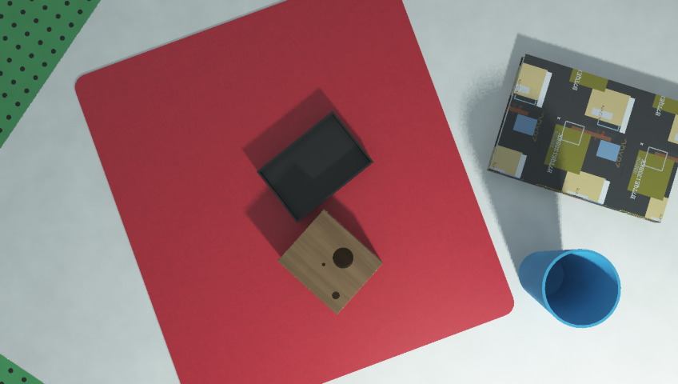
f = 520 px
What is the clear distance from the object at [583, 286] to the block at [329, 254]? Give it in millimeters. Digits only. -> 168
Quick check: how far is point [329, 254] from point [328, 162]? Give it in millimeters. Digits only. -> 117
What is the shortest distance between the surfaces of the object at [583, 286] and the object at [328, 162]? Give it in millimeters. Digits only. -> 221
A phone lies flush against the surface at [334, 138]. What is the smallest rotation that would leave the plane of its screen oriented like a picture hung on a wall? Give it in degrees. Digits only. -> 90
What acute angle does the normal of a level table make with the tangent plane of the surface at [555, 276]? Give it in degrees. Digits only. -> 90
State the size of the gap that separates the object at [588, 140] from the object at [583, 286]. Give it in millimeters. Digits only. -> 73
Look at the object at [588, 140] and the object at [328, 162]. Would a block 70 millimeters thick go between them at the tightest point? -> Yes.
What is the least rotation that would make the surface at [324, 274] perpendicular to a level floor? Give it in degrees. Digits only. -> 90
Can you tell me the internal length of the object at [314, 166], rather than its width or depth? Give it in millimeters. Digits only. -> 115
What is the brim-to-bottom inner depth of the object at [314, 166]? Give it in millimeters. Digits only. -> 15
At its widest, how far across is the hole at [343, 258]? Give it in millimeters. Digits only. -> 25
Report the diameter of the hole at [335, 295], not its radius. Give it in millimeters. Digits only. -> 9
